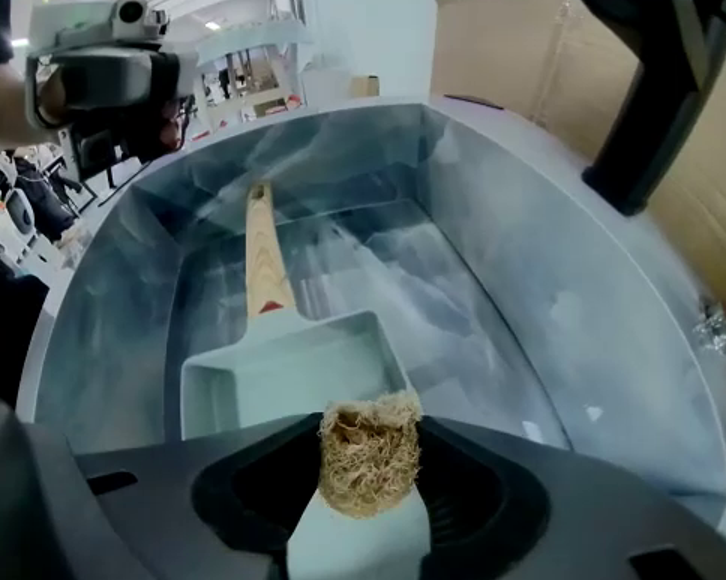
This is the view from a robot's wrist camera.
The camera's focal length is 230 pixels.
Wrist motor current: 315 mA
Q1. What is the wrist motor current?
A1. The wrist motor current is 315 mA.

Q2. Estimate the distance from the camera to the point at column 513, row 414. In centimeters, please.
A2. 14.6 centimeters.

Q3. Looking at this photo, what's the depth of the scrubber seen at column 369, row 457, in centimeters?
A3. 7.2 centimeters.

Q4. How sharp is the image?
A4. The image is somewhat soft, with the background blurry.

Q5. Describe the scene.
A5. A gripper holds a brush with tan, fibrous bristles over a grey-blue marbled basin. A pale green square pan with a wooden handle lies in the basin. A cluttered room is visible in the background, with a hand holding a device at the upper left.

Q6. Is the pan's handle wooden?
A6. Yes, it looks wooden.

Q7. Which is the far one, the point at column 515, row 391 or the point at column 176, row 345?
A7. The point at column 176, row 345.

